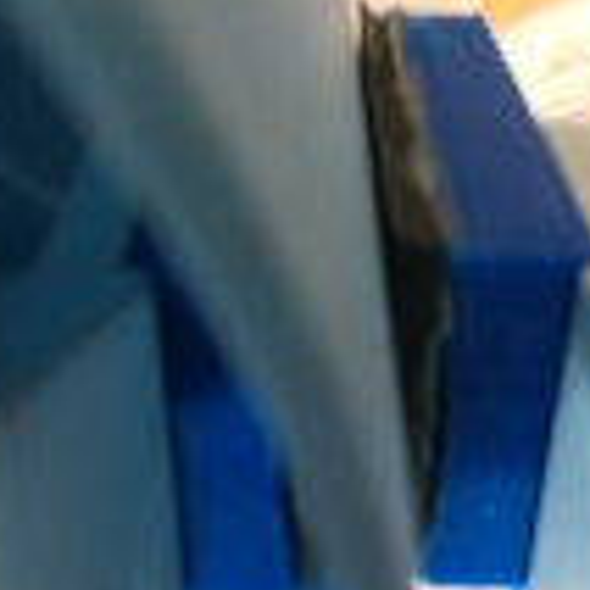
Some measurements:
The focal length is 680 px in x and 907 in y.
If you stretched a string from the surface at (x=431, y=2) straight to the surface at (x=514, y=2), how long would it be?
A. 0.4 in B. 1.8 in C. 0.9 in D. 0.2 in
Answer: B
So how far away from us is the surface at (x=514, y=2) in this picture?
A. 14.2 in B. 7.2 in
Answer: A
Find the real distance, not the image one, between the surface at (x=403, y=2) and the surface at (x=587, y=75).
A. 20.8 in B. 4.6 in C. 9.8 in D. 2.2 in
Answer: B
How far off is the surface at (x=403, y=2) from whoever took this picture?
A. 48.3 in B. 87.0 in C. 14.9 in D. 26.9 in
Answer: C
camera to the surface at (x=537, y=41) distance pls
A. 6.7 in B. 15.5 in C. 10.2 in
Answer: B
